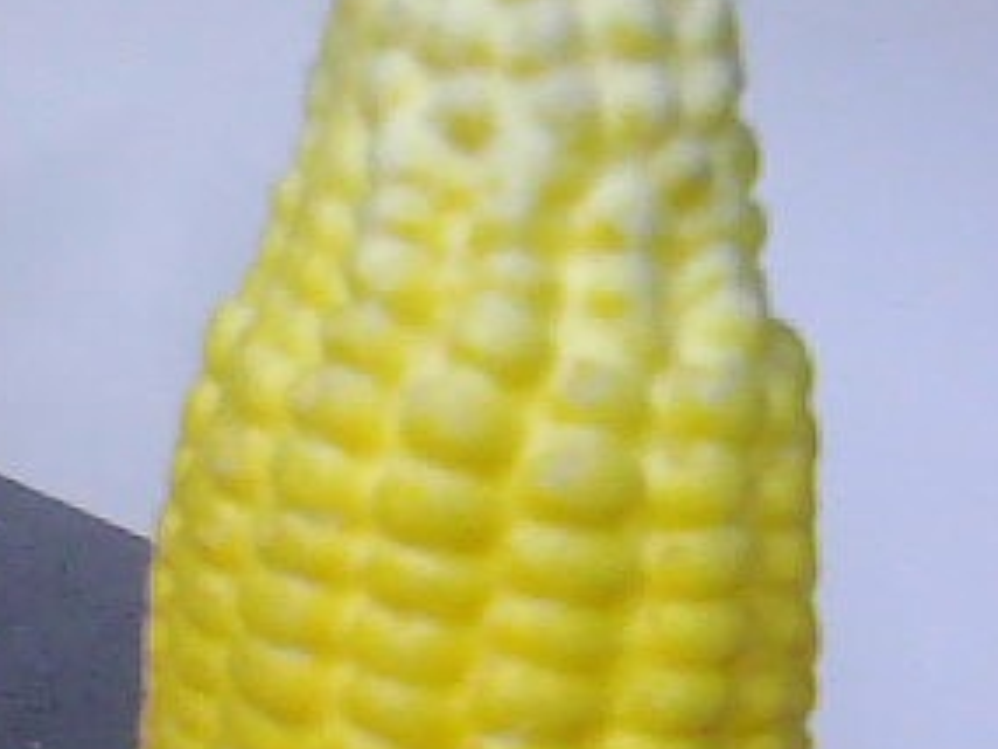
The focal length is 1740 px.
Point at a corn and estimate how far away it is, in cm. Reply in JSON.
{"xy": [481, 691], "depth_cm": 9.1}
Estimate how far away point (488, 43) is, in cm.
8.7
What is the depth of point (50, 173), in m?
0.839
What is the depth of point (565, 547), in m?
0.089
